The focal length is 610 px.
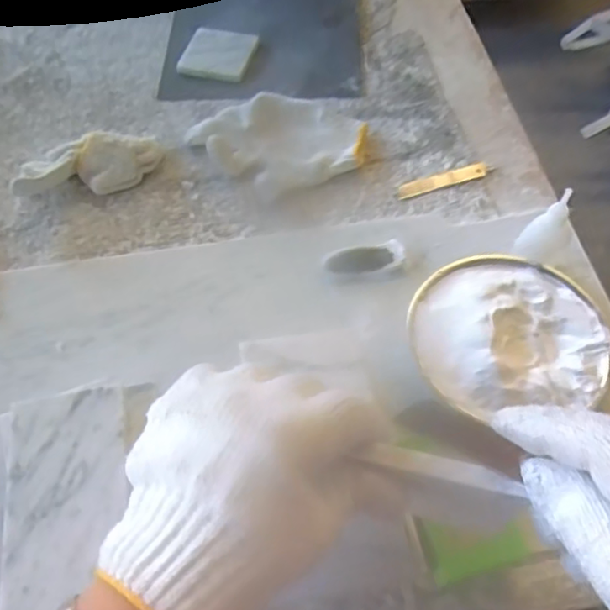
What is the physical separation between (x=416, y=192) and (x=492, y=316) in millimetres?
187

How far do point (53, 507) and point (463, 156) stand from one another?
491mm

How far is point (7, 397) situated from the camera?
18.80 inches

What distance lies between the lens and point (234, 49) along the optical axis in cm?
70.3

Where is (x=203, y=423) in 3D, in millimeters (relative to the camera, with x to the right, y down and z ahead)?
(-40, 48, 246)

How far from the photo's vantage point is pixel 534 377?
44.3 centimetres

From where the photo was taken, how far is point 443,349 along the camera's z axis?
45.1 cm

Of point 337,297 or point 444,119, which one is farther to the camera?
point 444,119

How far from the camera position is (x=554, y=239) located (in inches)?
19.50

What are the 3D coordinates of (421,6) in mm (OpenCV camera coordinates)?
(143, -368, 757)

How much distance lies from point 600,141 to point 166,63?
132.0 centimetres

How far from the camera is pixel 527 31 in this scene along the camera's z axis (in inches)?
75.41

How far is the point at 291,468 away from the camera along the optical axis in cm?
23.4

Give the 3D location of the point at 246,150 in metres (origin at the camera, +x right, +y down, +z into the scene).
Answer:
(-0.058, -0.154, 0.615)

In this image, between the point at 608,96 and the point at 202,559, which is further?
the point at 608,96

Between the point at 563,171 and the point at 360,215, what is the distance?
1340 mm

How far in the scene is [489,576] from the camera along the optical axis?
40.7cm

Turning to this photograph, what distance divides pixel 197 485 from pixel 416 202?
1.392 feet

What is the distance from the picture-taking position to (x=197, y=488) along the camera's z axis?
23.3 cm

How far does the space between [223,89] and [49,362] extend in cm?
35.6

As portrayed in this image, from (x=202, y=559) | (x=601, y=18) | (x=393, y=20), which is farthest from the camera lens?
(x=601, y=18)

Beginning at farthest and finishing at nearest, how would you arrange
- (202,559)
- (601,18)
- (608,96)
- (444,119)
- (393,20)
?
(608,96) → (601,18) → (393,20) → (444,119) → (202,559)

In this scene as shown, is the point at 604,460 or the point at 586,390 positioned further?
the point at 586,390
